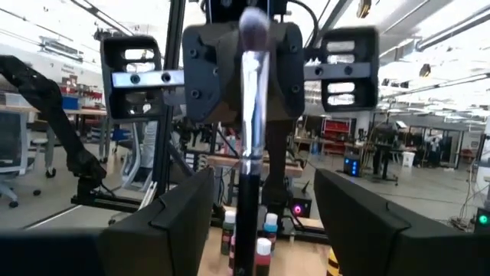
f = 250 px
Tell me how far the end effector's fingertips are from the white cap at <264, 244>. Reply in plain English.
About 15.7 inches straight-line.

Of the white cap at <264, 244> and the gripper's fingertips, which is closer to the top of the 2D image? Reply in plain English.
The gripper's fingertips are closer to the top edge than the white cap at <264, 244>.

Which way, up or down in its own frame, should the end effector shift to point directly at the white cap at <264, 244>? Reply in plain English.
It's down.

